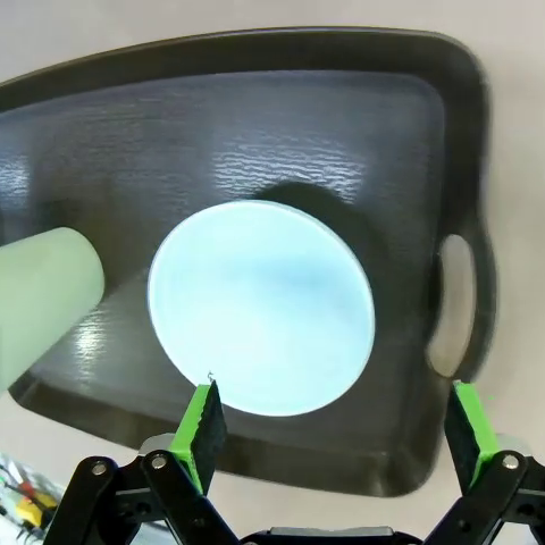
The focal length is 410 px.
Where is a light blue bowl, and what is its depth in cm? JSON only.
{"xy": [260, 298], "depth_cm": 19.0}
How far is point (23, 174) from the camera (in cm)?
24.3
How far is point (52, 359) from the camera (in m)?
0.302
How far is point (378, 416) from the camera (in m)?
0.269
